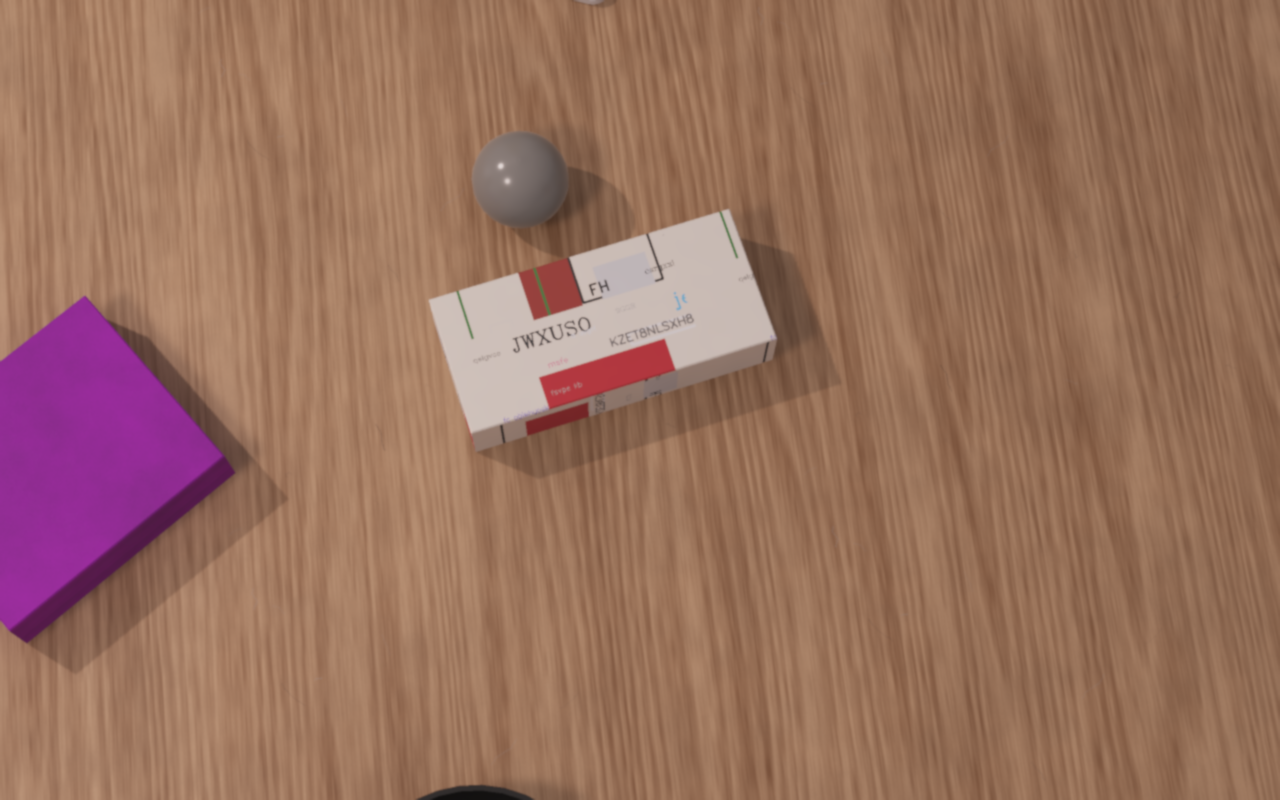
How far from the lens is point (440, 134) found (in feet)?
4.203

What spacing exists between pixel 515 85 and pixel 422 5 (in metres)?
0.079

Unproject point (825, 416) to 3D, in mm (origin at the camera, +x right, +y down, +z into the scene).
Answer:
(108, 10, 1232)

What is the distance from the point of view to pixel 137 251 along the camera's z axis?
1256mm

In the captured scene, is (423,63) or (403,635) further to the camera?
(423,63)

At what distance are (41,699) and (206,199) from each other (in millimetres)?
308

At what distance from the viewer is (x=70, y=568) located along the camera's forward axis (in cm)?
116.2

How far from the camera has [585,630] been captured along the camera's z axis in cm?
119.3

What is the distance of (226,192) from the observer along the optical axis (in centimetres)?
126.8

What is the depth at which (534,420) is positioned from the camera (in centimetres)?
120.1

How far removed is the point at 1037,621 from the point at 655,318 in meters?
0.275

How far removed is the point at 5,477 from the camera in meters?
1.177

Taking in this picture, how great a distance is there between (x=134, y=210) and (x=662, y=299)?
0.323 metres

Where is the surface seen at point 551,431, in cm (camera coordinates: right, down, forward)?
(-5.1, 1.8, 122.7)

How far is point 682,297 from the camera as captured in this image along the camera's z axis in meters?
1.210

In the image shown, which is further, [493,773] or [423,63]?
[423,63]

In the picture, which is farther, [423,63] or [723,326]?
[423,63]
